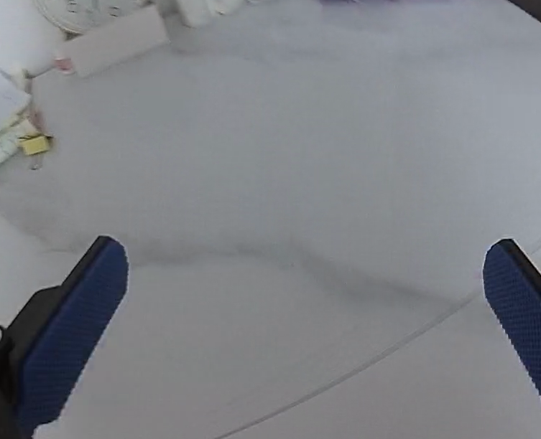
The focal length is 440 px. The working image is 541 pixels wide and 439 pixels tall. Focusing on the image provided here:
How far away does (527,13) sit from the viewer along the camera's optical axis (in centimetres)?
65.5

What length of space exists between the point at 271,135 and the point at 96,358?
362 millimetres

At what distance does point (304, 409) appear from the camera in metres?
0.387

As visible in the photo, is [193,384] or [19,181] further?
[19,181]

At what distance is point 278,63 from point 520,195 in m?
0.425

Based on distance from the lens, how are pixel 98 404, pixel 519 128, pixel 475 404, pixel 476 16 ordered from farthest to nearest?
1. pixel 476 16
2. pixel 519 128
3. pixel 98 404
4. pixel 475 404

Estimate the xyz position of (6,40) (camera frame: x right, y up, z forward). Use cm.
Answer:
(-54.8, 33.1, 73.2)

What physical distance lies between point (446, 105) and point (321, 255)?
281 mm

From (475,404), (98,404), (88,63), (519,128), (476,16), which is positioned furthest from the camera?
(88,63)

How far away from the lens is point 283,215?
0.514 metres

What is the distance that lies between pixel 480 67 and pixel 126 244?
56.6cm

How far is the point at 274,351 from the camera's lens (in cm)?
42.6

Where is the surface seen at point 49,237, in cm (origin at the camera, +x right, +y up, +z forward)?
(-30.2, -3.7, 55.7)

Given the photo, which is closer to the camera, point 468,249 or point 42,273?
point 468,249

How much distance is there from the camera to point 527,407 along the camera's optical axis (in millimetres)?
336

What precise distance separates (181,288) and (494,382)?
336 mm

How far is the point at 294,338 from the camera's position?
429 mm

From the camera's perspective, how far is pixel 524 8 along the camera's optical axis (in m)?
0.658

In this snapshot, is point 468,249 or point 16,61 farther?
point 16,61

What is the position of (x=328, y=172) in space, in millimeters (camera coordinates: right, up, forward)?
(71, 57, 536)

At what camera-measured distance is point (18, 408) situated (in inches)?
2.75

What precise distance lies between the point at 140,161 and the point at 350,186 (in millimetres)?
296

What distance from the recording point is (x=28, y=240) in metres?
0.562
